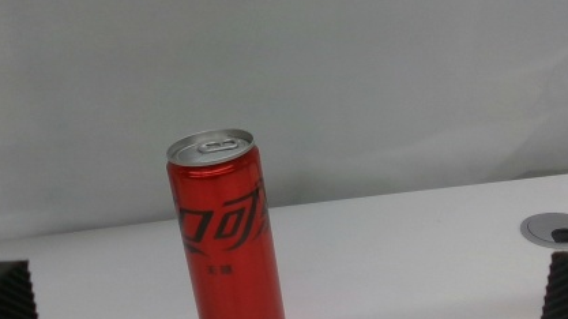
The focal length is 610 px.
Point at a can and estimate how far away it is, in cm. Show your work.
Pixel: (229, 246)
Opposite edges: (186, 256), (271, 239)
Apparent span = sqrt((271 - 186)^2 + (256 - 239)^2) = 87 px
True span: about 5.2 cm
Distance from the camera = focal length * true span / apparent span = 610 * 5.2 / 87 = 36.5 cm
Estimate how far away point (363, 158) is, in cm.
62.3
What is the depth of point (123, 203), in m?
0.63
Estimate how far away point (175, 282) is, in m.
0.50
